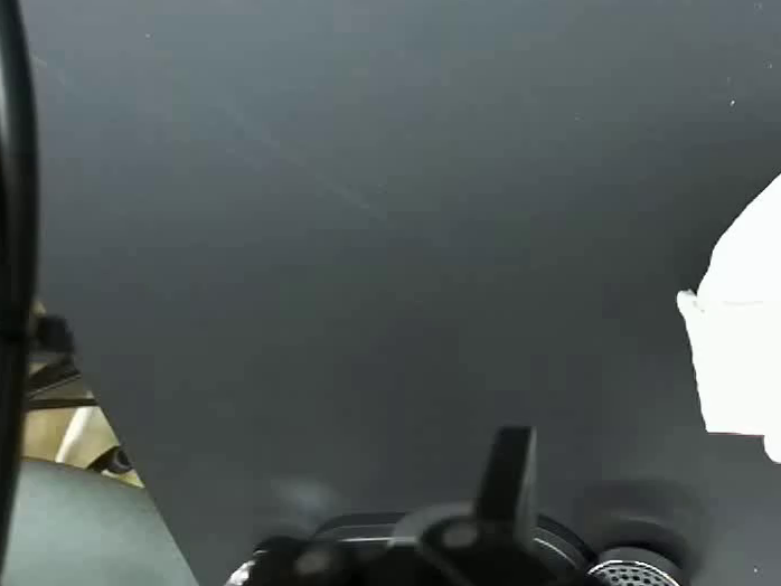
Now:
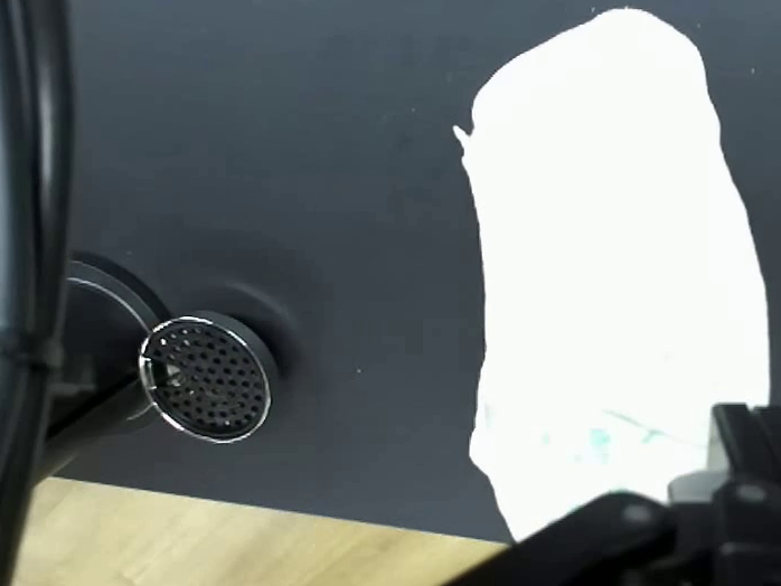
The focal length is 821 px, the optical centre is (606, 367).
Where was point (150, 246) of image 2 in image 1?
[570, 502]
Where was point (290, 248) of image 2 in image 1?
[687, 488]
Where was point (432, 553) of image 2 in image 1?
out of view
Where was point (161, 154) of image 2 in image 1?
[573, 436]
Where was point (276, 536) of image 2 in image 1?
out of view
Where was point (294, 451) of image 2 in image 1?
out of view
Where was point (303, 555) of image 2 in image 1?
out of view
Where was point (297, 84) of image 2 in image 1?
[682, 368]
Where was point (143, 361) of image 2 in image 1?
out of view
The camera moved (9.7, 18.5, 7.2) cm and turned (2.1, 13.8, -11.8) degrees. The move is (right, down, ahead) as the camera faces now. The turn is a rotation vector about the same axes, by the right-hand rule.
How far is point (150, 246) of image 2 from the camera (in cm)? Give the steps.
Same point in image 1: (570, 502)
Lens distortion: small
Without the rotation = (570, 502) rotated by (-2.1, -13.8, 11.8) degrees = (334, 508)
Parallax in y = 508 − 246 = 262 px
Pixels from centre = 508 − 367 = 141 px
Depth = (focal length × move down − pixels from centre × move ahead) ÷ parallax = (821 × 18.5 − 141 × 7.2) ÷ 262 = (15188.5 − 1015.2) ÷ 262 = 14173.3 ÷ 262 = 54.1 cm
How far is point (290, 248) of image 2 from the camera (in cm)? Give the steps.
Same point in image 1: (687, 488)
Lens distortion: small
Without the rotation = (687, 488) rotated by (-2.1, -13.8, 11.8) degrees = (459, 514)
Parallax in y = 514 − 248 = 266 px
Pixels from centre = 514 − 367 = 147 px
Depth = (focal length × move down − pixels from centre × move ahead) ÷ parallax = (821 × 18.5 − 147 × 7.2) ÷ 266 = (15188.5 − 1058.4) ÷ 266 = 14130.1 ÷ 266 = 53.1 cm
